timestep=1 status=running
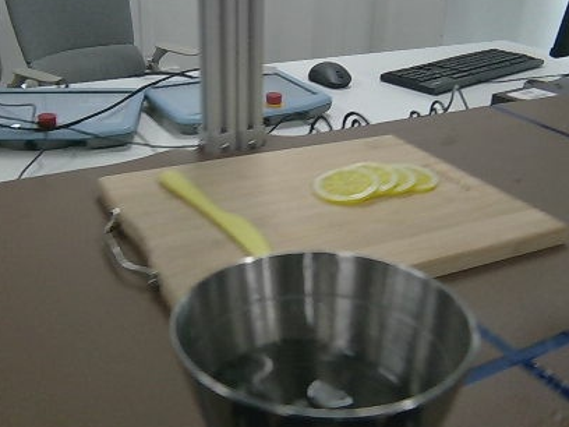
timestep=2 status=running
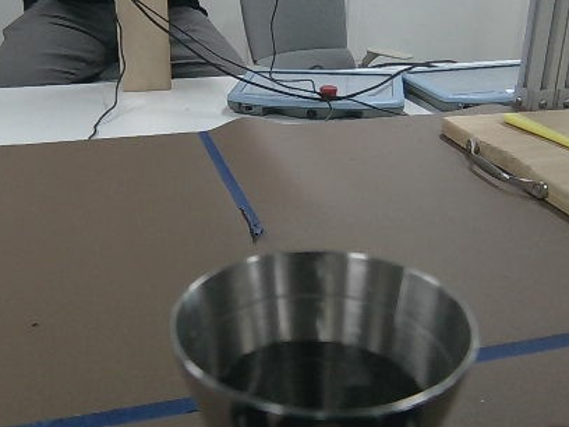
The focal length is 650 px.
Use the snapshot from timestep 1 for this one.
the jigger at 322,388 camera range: 129 millimeters
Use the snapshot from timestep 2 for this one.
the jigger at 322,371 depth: 189 millimeters
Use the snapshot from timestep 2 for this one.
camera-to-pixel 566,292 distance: 396 millimeters
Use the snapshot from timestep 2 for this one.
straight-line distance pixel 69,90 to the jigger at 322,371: 1158 millimeters
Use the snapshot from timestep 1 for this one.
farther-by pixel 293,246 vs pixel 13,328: 74 millimeters
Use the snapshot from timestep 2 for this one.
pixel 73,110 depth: 1100 millimeters
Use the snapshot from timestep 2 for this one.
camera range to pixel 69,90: 1227 millimeters
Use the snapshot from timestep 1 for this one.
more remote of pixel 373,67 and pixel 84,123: Pixel 373,67
